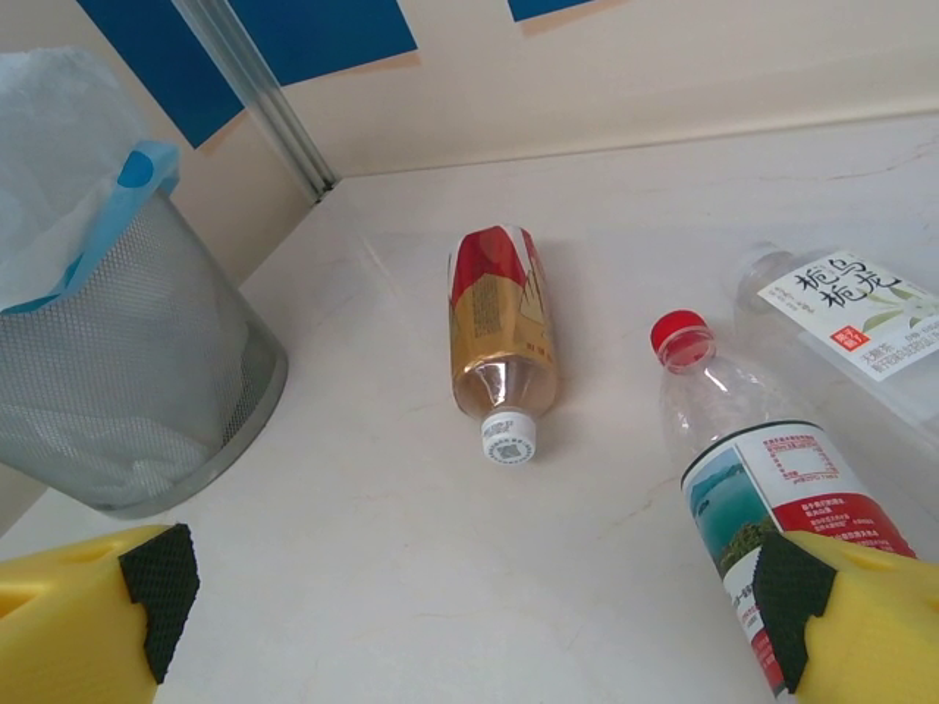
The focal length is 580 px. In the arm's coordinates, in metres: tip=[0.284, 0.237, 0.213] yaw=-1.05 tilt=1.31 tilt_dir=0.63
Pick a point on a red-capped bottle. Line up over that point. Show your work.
Red-capped bottle: pixel (748, 440)
Going straight down, the gripper lands: below the picture
Gap right in the picture ≈ 0.068 m
Gap up in the picture ≈ 0.106 m
Picture right, in the arm's axes = (cos(yaw), sin(yaw)) = (cos(-1.05), sin(-1.05)) = (0.498, -0.867)
Picture up, in the arm's axes = (-sin(yaw), cos(yaw)) = (0.867, 0.498)
Move = gap right * picture right + gap up * picture up = 0.068 * (0.498, -0.867) + 0.106 * (0.867, 0.498) = (0.126, -0.006) m
Target = tip + move = (0.284, 0.237) + (0.126, -0.006) = (0.410, 0.231) m
Distance to move = sqrt(0.126^2 + (-0.006)^2) = 0.126 m
Already lined up (within 0.02 m)? 0.126 >= 0.02, so no
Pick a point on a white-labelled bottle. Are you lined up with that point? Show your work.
White-labelled bottle: pixel (859, 301)
Going straight down, the gripper lands: below the picture
Gap right in the picture ≈ 0.141 m
Gap up in the picture ≈ 0.175 m
Picture right, in the arm's axes = (cos(yaw), sin(yaw)) = (cos(-1.05), sin(-1.05)) = (0.498, -0.867)
Picture up, in the arm's axes = (-sin(yaw), cos(yaw)) = (0.867, 0.498)
Move = gap right * picture right + gap up * picture up = 0.141 * (0.498, -0.867) + 0.175 * (0.867, 0.498) = (0.222, -0.035) m
Target = tip + move = (0.284, 0.237) + (0.222, -0.035) = (0.506, 0.202) m
Distance to move = sqrt(0.222^2 + (-0.035)^2) = 0.225 m
Lined up (within 0.02 m)? 0.225 >= 0.02, so no
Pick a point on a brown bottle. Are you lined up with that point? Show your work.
Brown bottle: pixel (502, 330)
Going straight down, the gripper lands: below the picture
Gap right in the picture ≈ -0.037 m
Gap up in the picture ≈ 0.217 m
Picture right, in the arm's axes = (cos(yaw), sin(yaw)) = (cos(-1.05), sin(-1.05)) = (0.498, -0.867)
Picture up, in the arm's axes = (-sin(yaw), cos(yaw)) = (0.867, 0.498)
Move = gap right * picture right + gap up * picture up = -0.037 * (0.498, -0.867) + 0.217 * (0.867, 0.498) = (0.170, 0.140) m
Target = tip + move = (0.284, 0.237) + (0.170, 0.140) = (0.454, 0.377) m
Distance to move = sqrt(0.170^2 + 0.140^2) = 0.220 m
Lined up (within 0.02 m)? 0.220 >= 0.02, so no
